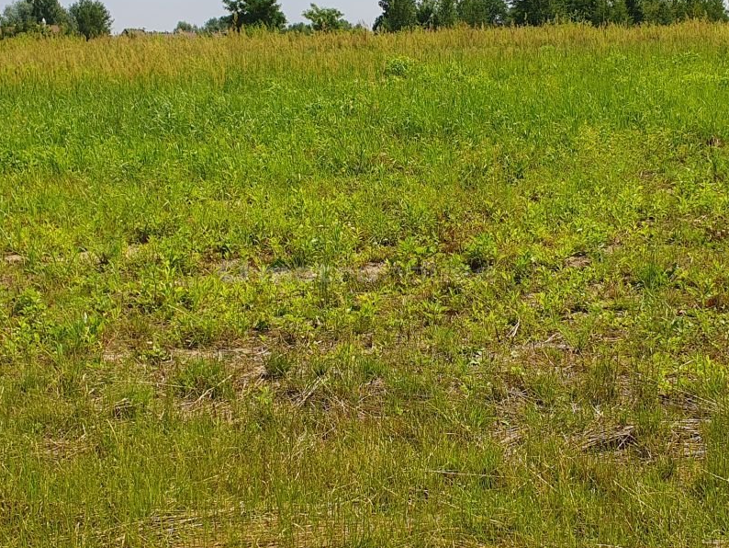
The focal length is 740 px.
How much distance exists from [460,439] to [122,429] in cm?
175

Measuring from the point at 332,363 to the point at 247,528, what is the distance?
5.64 ft

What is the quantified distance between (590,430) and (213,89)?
420 inches

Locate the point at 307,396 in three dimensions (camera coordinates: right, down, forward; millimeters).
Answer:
(-334, 712, 4308)

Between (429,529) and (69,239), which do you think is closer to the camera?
(429,529)

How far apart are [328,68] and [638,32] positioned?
26.3ft

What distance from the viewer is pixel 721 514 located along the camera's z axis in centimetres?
303

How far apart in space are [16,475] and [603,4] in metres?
37.1

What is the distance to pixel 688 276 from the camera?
225 inches

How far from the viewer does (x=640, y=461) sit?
355 cm

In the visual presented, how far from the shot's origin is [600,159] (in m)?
8.71

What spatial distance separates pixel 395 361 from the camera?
4685mm

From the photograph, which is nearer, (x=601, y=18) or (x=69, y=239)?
(x=69, y=239)

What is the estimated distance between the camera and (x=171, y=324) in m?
5.35

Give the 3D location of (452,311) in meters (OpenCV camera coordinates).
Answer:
(0.66, 0.28, 5.53)

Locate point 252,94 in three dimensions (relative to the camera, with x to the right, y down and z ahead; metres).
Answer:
(-1.91, -3.05, 12.52)

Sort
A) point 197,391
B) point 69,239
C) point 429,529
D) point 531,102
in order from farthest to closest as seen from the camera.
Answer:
point 531,102 > point 69,239 > point 197,391 > point 429,529

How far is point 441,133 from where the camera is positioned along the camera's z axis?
9958mm

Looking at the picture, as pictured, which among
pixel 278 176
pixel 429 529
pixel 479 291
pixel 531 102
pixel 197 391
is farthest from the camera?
pixel 531 102

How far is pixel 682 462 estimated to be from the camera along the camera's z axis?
3488 mm

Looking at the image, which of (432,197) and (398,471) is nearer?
(398,471)

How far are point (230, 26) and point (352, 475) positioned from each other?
17.4 meters

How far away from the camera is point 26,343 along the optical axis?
5.02 m
